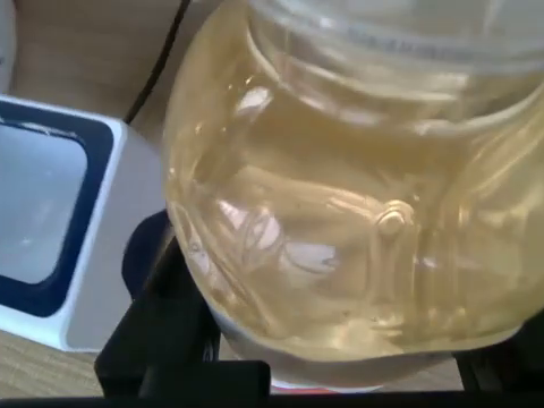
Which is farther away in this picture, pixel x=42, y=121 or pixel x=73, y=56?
Pixel x=73, y=56

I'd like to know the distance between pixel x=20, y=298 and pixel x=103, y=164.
Approximately 6.6 cm

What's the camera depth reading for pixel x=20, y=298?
Approximately 16.1 cm

